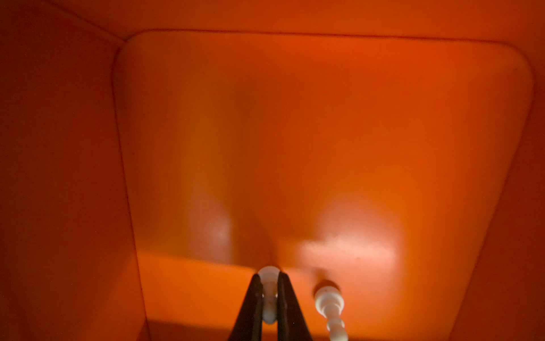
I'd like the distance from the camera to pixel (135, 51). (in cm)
8.2
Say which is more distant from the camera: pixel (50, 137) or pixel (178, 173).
pixel (178, 173)
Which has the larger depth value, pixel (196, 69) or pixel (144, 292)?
pixel (144, 292)
